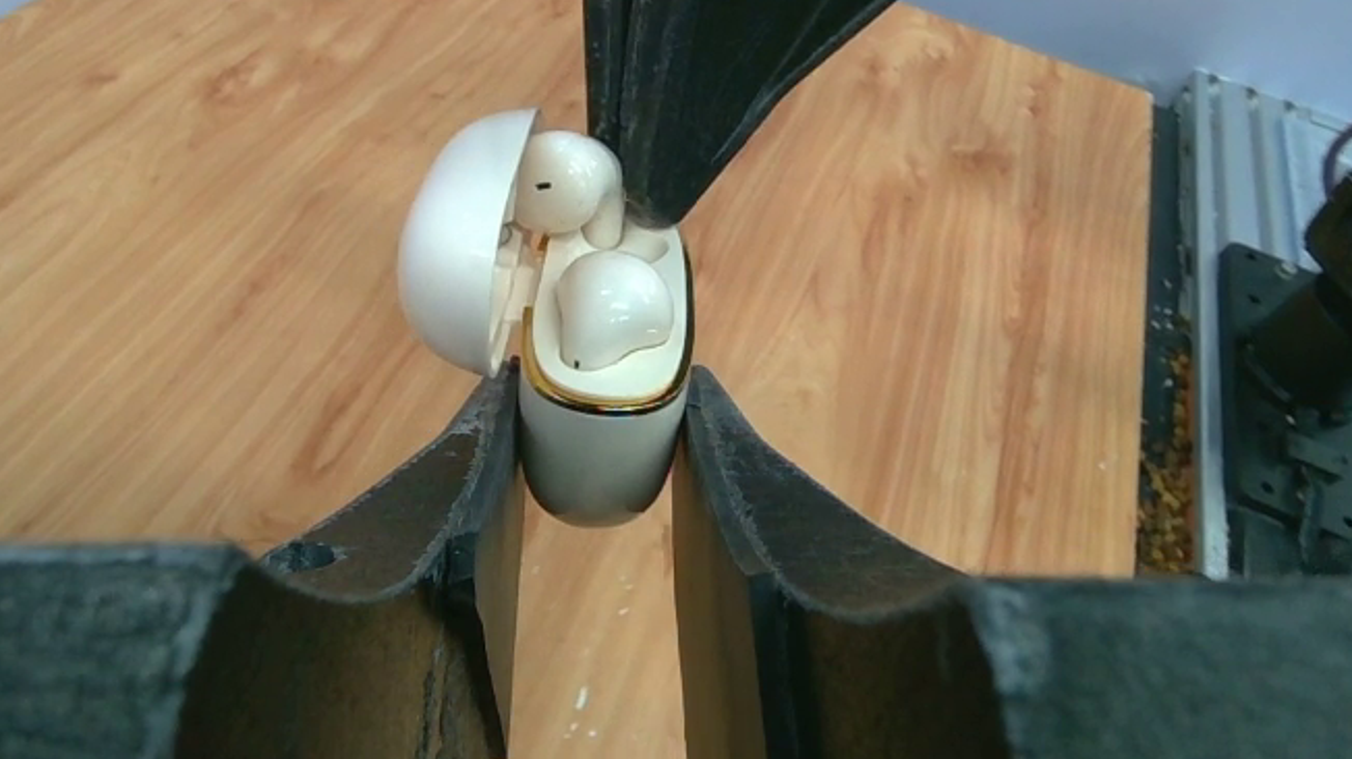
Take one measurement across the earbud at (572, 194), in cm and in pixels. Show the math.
Actual size ≈ 1.3 cm
Edge pixels: (562, 233), (587, 137)
Size in pixels = √((587 − 562)² + (233 − 137)²) = 99 px
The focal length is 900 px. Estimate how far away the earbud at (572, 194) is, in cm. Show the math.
Distance from the camera = focal length × actual size ÷ size in pixels = 900 × 1.3 ÷ 99 = 11.8 cm
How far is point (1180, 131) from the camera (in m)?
0.682
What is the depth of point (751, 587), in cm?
6.8
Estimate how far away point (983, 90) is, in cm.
65.2
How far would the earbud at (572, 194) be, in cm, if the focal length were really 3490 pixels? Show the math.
Distance from the camera = focal length × actual size ÷ size in pixels = 3490 × 1.3 ÷ 99 = 45.8 cm
